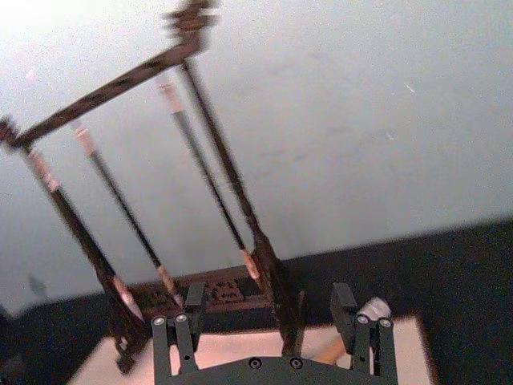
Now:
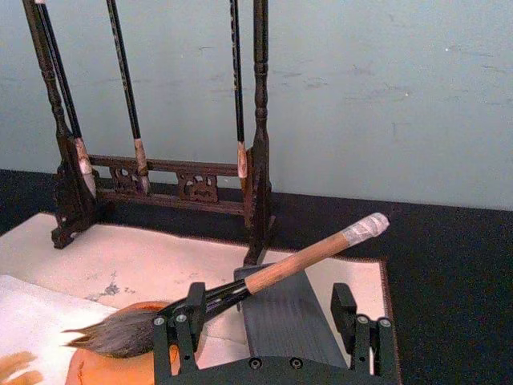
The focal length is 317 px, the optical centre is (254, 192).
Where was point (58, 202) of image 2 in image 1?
[114, 334]
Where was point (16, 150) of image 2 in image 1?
[77, 279]
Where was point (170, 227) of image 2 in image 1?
[214, 326]
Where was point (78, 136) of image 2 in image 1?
[113, 274]
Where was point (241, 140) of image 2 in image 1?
[242, 248]
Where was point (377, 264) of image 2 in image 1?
[413, 320]
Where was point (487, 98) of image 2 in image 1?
[470, 114]
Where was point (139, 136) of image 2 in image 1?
[159, 264]
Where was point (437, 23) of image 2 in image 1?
[389, 69]
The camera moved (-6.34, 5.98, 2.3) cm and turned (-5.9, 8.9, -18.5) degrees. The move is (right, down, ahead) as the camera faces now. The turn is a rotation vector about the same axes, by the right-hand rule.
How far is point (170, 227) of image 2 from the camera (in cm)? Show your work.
Same point in image 1: (214, 326)
Lens distortion: small
Without the rotation = (214, 326) rotated by (5.9, -8.9, 18.5) degrees = (130, 267)
Disparity in x = 130 − 170 = -40 px
Pixels from centre = 130 − 254 = -124 px
Depth = (focal length × move right − pixels from centre × move ahead) / disparity = (317 × (-6.34) − (-124) × 2.3) / (-40) = (-2009.78 − (-285.2)) / (-40) = -1724.58 / (-40) = 43.1 cm
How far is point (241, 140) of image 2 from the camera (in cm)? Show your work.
Same point in image 1: (242, 248)
Lens distortion: small
Without the rotation = (242, 248) rotated by (5.9, -8.9, 18.5) degrees = (181, 201)
Disparity in y = 201 − 140 = 61 px
Pixels from centre = 201 − 192 = 9 px
Depth = (focal length × move down − pixels from centre × move ahead) / disparity = (317 × 5.98 − 9 × 2.3) / 61 = (1895.66 − 20.7) / 61 = 1874.96 / 61 = 30.7 cm
